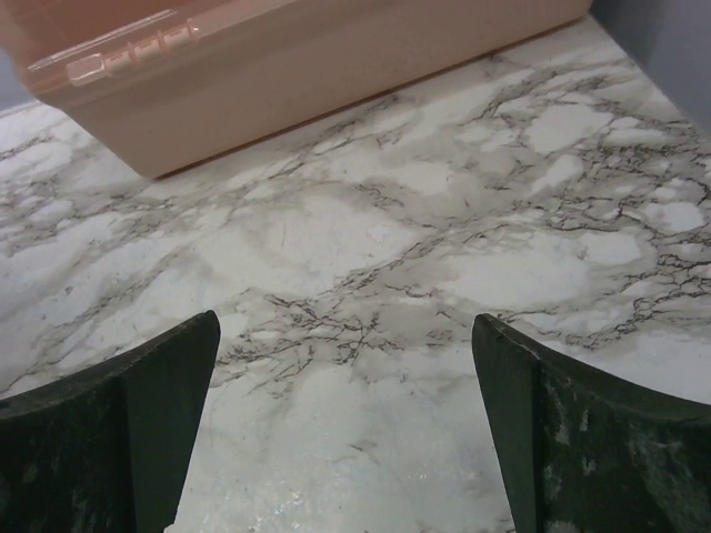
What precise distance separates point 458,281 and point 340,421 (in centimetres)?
10.5

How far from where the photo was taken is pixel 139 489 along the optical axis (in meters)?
0.10

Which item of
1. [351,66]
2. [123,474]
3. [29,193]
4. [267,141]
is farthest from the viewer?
[29,193]

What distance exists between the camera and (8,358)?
0.31 meters

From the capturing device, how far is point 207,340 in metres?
0.14

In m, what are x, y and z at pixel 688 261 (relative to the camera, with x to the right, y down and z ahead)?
(0.180, -0.004, 0.235)

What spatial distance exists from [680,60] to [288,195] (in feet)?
0.99

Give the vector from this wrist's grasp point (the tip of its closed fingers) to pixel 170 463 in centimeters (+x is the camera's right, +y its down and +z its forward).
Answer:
(-4.4, 3.2, -3.6)

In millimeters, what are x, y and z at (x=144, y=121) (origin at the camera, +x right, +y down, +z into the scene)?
(-157, -109, 317)

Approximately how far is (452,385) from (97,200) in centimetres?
34.3

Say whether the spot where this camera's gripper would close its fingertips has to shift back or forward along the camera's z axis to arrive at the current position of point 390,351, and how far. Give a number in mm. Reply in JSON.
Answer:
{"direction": "forward", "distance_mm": 99}

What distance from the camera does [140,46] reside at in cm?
26.5

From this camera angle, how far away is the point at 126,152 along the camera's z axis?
340 millimetres

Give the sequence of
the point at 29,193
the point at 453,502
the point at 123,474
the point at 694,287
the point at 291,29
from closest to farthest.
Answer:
the point at 123,474
the point at 453,502
the point at 694,287
the point at 291,29
the point at 29,193

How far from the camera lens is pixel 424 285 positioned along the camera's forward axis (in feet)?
0.87

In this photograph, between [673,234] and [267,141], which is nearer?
[673,234]

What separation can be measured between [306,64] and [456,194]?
0.475 ft

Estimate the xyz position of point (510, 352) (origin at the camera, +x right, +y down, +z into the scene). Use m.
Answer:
(0.038, 0.021, 0.110)

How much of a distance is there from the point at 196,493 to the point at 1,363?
19.5 centimetres

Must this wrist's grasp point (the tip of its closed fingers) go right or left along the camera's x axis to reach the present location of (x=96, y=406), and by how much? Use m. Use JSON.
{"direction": "left", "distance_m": 0.045}

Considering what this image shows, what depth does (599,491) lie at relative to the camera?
7.0 centimetres

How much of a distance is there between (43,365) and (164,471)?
10.09 inches

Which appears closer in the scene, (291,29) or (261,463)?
(261,463)

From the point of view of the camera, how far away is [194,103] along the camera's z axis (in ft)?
1.04

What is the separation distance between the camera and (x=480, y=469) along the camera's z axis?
207 millimetres

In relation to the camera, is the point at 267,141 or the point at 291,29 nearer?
the point at 291,29

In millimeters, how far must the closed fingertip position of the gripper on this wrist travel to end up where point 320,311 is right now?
124
